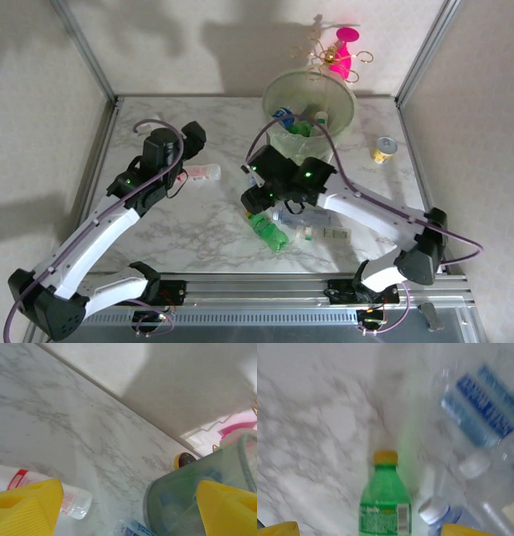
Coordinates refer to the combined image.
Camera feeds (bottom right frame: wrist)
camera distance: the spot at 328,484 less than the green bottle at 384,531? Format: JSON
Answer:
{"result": false}
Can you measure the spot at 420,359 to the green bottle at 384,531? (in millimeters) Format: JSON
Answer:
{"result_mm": 223}
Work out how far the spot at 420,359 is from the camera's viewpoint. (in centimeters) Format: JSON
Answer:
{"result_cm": 30.4}
